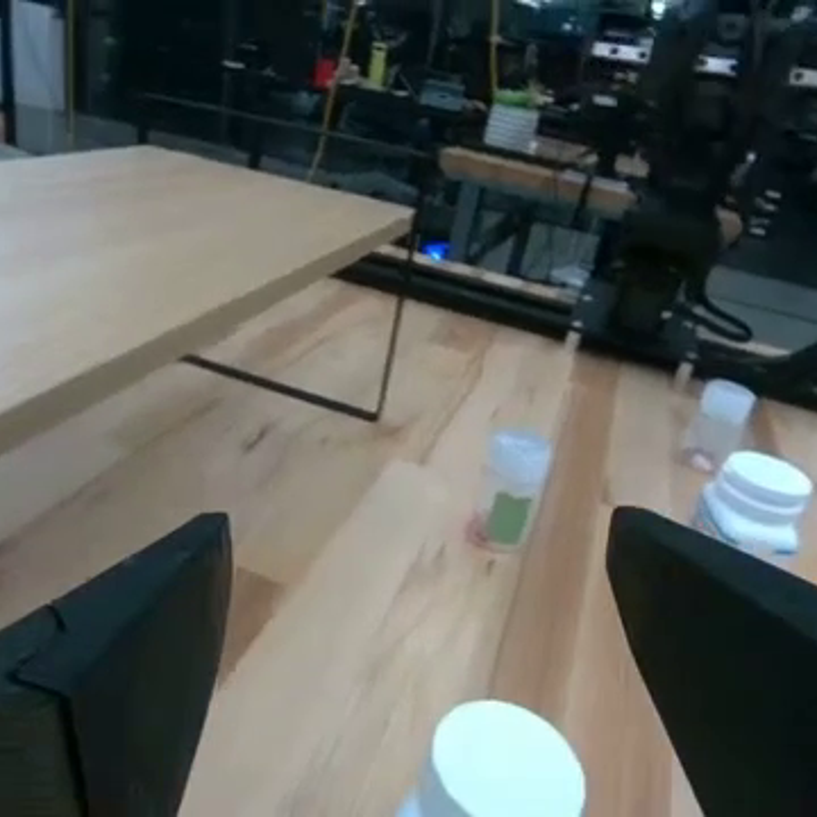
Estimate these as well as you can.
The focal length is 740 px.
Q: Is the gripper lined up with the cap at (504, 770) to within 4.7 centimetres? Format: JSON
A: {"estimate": false}
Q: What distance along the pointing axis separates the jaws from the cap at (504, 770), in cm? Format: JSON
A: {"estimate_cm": 4.3}
